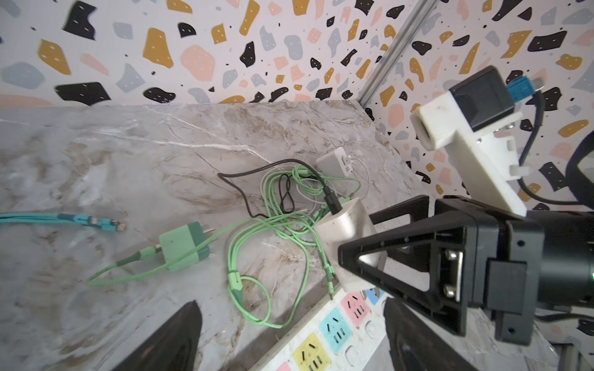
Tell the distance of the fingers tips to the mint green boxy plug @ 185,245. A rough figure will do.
7 in.
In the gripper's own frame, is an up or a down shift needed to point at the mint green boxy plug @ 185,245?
Down.
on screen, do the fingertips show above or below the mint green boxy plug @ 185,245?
Below.
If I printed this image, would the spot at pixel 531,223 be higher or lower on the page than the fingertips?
Higher.
